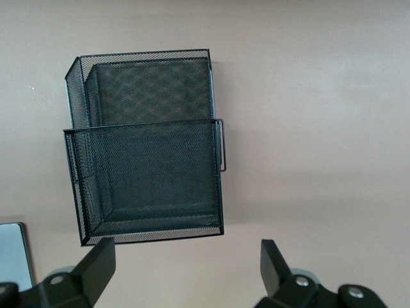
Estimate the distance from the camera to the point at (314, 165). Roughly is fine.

Looks like 57 cm.

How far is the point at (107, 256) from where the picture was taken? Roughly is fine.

That's 14 cm.

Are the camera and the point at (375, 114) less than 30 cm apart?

No

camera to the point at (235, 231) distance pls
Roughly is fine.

59 cm.

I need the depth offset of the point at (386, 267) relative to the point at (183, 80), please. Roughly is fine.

The point at (386, 267) is 8 cm farther back.

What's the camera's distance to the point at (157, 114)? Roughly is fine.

Close to 54 cm.

